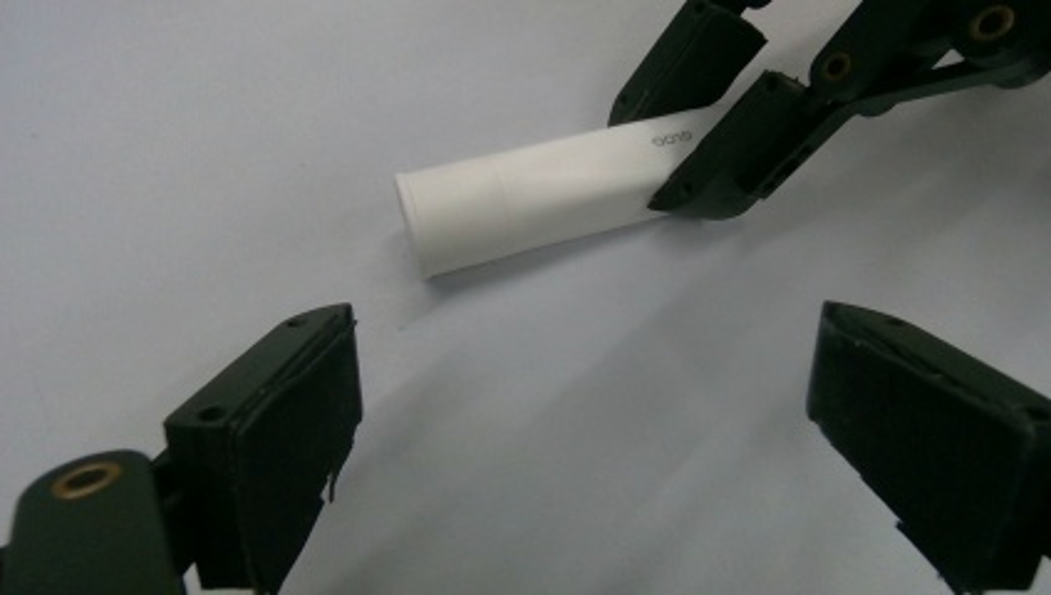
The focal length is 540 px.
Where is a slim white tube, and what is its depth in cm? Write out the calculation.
Location: (504, 204)
Edges: (408, 227), (674, 168)
Size in pixels = sqrt((674 - 408)^2 + (227 - 168)^2) = 272 px
Real size ≈ 6.5 cm
Distance = focal length * real size / size in pixels = 540 * 6.5 / 272 = 12.9 cm
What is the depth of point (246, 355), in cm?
7.6
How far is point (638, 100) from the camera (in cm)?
13.8
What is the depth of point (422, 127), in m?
0.158
